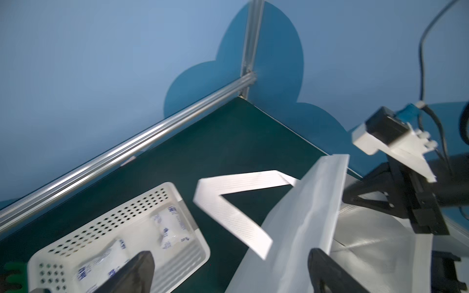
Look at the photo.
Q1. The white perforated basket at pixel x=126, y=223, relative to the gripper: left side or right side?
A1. left

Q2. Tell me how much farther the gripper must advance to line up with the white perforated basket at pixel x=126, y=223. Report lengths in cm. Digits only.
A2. 23.8

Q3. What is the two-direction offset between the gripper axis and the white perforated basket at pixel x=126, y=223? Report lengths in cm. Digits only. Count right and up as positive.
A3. -26.9, -24.3

